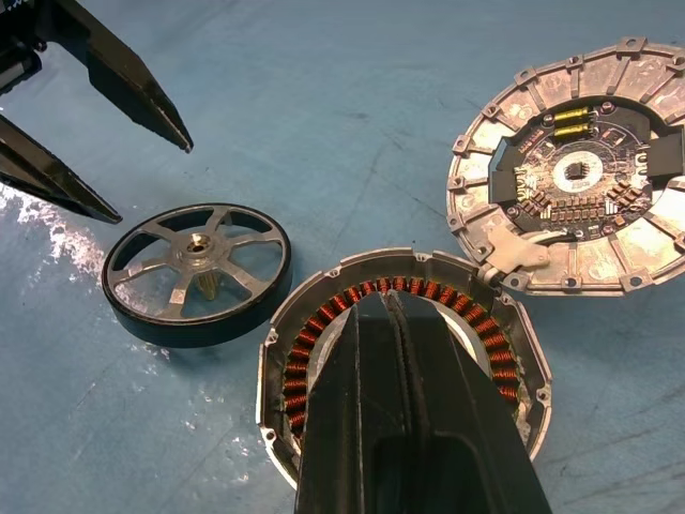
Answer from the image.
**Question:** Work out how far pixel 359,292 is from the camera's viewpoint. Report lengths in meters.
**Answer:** 0.170 meters

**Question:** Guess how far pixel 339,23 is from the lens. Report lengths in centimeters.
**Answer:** 37.9 centimeters

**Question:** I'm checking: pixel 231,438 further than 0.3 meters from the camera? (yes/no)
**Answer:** No

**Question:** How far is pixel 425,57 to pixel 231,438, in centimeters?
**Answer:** 28.5 centimeters

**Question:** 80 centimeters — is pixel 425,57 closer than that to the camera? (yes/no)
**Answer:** Yes

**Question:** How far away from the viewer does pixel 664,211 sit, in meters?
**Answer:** 0.126 meters

